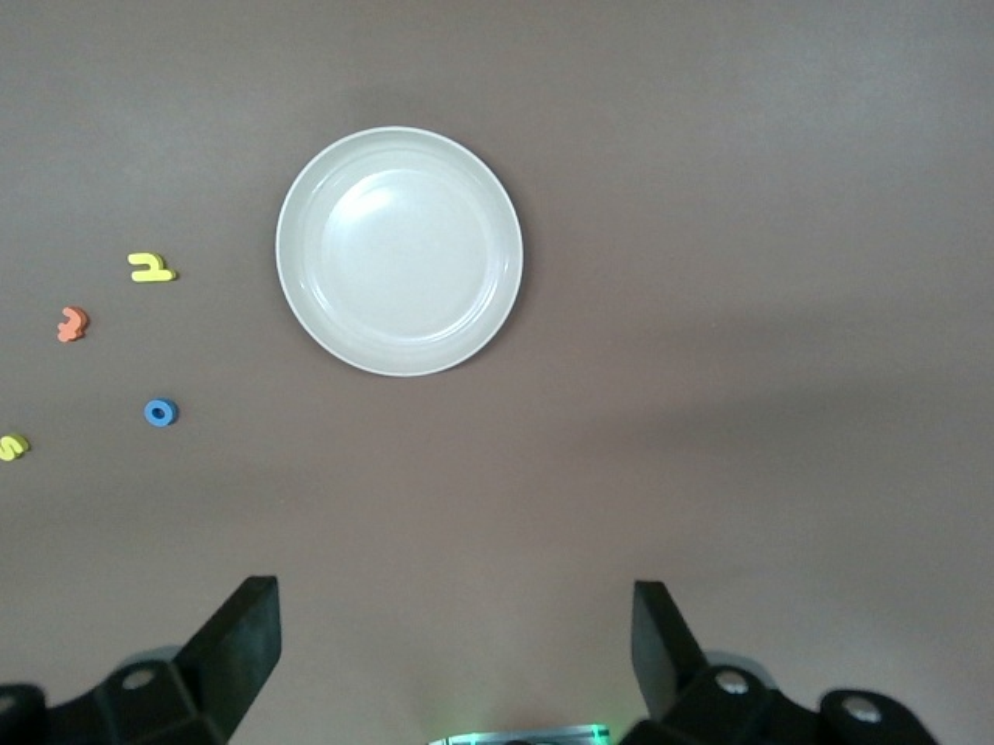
1. How much reach is still needed along the approach axis to get level with the beige plate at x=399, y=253, in centimeters? Round it.
Close to 36 centimetres.
2. Operator check: the beige plate left or right of TCP?
That's left.
3. Compute the up-down displacement of the beige plate from the gripper's pointing axis in the gripper's frame. Give it in centimeters. Round it.
A correction of 12 centimetres up.
